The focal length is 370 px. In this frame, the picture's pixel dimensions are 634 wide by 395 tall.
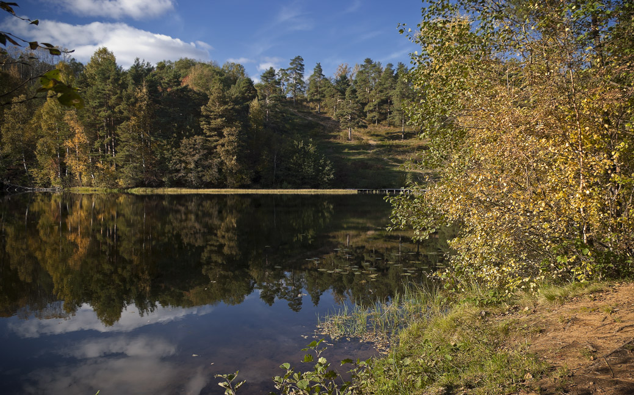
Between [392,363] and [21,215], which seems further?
[21,215]

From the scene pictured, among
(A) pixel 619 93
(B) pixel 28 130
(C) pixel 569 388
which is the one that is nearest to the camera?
(C) pixel 569 388

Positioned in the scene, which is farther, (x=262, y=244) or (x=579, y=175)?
(x=262, y=244)

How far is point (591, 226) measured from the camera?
6633mm

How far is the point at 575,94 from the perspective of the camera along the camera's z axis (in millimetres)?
6113

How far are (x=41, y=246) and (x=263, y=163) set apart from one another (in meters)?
51.1

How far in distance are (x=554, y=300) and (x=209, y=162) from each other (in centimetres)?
5888

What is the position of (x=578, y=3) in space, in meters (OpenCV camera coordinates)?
(4.70, -3.48, 6.62)

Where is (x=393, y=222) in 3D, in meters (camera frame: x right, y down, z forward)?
(2.02, 0.66, 9.66)

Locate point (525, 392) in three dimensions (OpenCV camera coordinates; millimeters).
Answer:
(2279, 2132, 4035)

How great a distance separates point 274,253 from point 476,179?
1109cm

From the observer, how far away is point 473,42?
26.5ft

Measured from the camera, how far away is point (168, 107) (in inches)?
2611

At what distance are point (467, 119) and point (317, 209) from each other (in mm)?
27058

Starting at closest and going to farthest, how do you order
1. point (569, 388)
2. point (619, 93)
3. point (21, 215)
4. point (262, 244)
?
point (569, 388) → point (619, 93) → point (262, 244) → point (21, 215)

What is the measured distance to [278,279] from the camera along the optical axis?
12586 millimetres

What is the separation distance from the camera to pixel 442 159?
9.75 m

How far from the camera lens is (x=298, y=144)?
6956 cm

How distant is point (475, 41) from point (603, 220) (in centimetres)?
447

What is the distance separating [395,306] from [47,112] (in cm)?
6515

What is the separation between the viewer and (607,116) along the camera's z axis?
6.03 m

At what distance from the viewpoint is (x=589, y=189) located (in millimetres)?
5523

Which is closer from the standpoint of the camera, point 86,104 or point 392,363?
point 392,363
